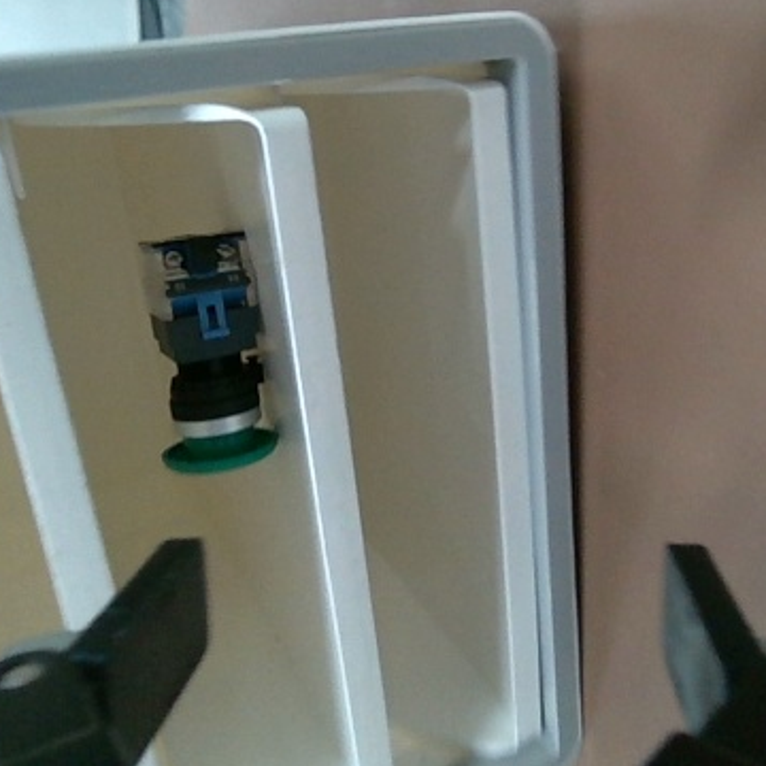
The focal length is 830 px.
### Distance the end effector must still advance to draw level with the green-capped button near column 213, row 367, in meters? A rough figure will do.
0.12

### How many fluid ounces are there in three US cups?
Three US cups contain 24 US fluid ounces.

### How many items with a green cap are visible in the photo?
One item

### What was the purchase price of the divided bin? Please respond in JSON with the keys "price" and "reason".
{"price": null, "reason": "The purchase price cannot be determined from the photo."}

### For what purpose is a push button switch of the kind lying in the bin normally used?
Controlling an electrical circuit or machine

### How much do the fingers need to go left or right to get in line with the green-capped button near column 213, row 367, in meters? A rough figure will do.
0.08 to the left

